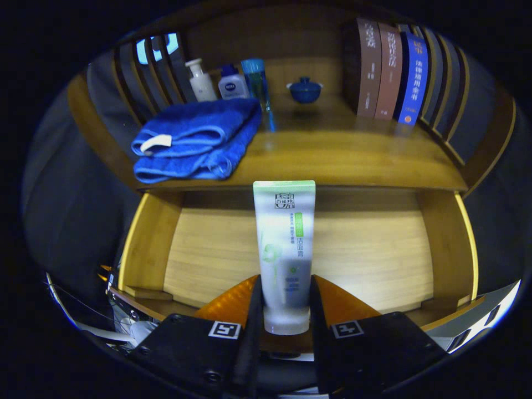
- The green label is the target. Does the blue towel located at column 205, row 159 need to go farther from the camera or closer to it to reach it? Answer with one word.
- Closer
- Toward the blue towel located at column 205, row 159: must the green label shift left or right in the frame?
- Left
- So to get the blue towel located at column 205, row 159 to the white tube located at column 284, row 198, are we moving it closer to the camera or farther from the camera?
- Closer
- From this view, does the white tube appear wider than 2 centimetres?
- Yes
